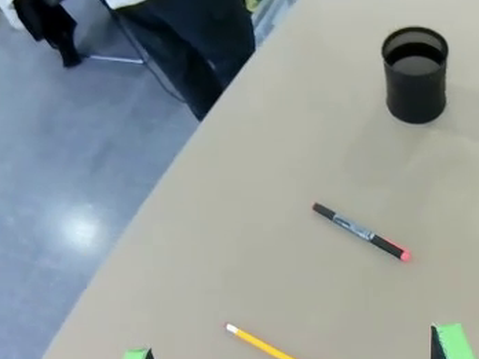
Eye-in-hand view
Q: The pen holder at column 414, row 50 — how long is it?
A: 13 centimeters.
